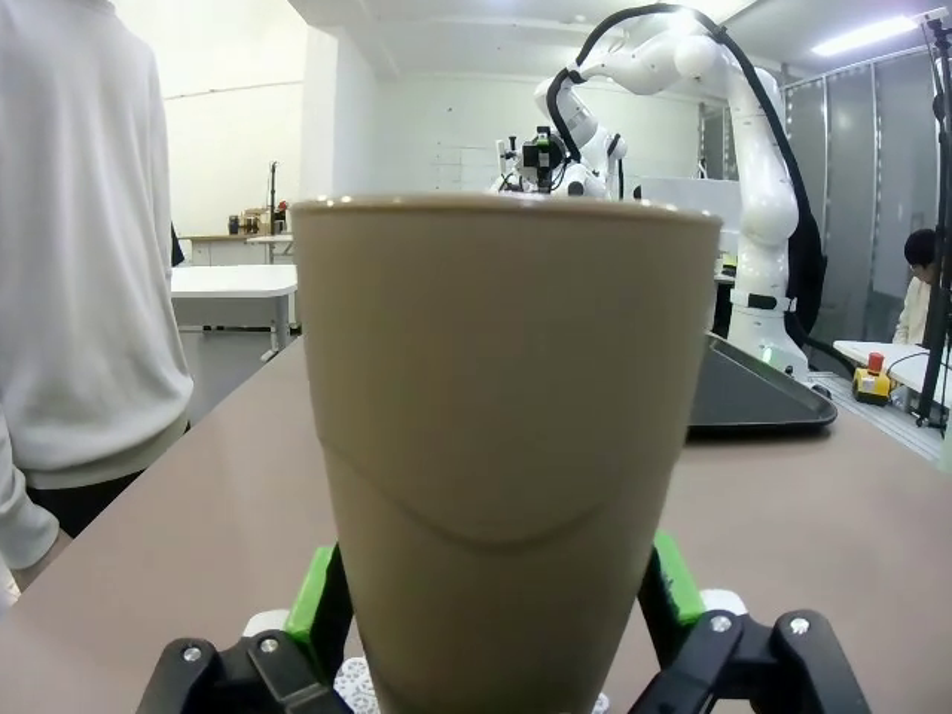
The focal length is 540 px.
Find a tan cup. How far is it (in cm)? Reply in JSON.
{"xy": [503, 345], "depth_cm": 6.3}
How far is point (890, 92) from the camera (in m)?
2.540
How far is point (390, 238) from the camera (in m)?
0.062
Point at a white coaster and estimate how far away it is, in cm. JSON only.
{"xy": [354, 687], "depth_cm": 16.4}
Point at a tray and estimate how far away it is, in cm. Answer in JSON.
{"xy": [745, 397], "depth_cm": 47.9}
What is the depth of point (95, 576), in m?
0.196
